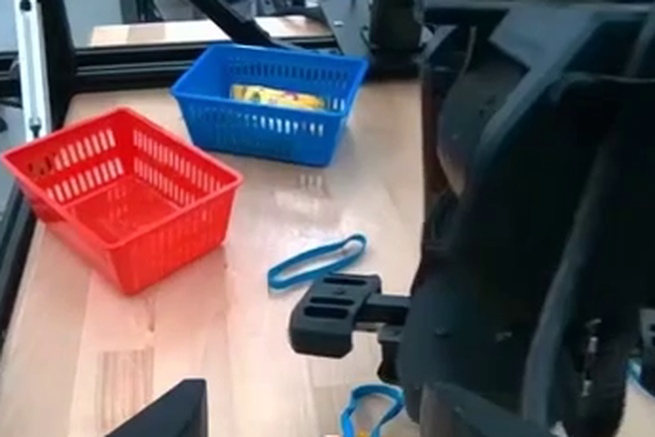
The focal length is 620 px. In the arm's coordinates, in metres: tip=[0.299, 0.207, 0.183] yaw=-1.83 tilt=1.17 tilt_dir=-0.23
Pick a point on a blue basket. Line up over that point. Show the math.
Blue basket: at (281, 133)
Spot straight below the gripper: below the image
Offset right in the image ≈ -0.008 m
Offset up in the image ≈ 0.415 m
Image right, in the arm's axes = (cos(yaw), sin(yaw)) = (cos(-1.83), sin(-1.83)) = (-0.256, -0.967)
Image up, in the arm's axes = (-sin(yaw), cos(yaw)) = (0.967, -0.256)
Move = offset right × image right + offset up × image up = -0.008 × (-0.256, -0.967) + 0.415 × (0.967, -0.256) = (0.403, -0.099) m
Goal = tip + move = (0.299, 0.207) + (0.403, -0.099) = (0.702, 0.108) m
Length of the move = √(0.403² + (-0.099)²) = 0.415 m
Already lined up (within 0.02 m)? 0.415 ≥ 0.02, so no
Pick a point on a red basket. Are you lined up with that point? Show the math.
Red basket: at (130, 192)
Spot straight below the gripper: below the image
Offset right in the image ≈ -0.136 m
Offset up in the image ≈ 0.371 m
Image right, in the arm's axes = (cos(yaw), sin(yaw)) = (cos(-1.83), sin(-1.83)) = (-0.256, -0.967)
Image up, in the arm's axes = (-sin(yaw), cos(yaw)) = (0.967, -0.256)
Move = offset right × image right + offset up × image up = -0.136 × (-0.256, -0.967) + 0.371 × (0.967, -0.256) = (0.394, 0.037) m
Goal = tip + move = (0.299, 0.207) + (0.394, 0.037) = (0.693, 0.244) m
Length of the move = √(0.394² + 0.037²) = 0.396 m
Lined up (within 0.02 m)? 0.396 ≥ 0.02, so no
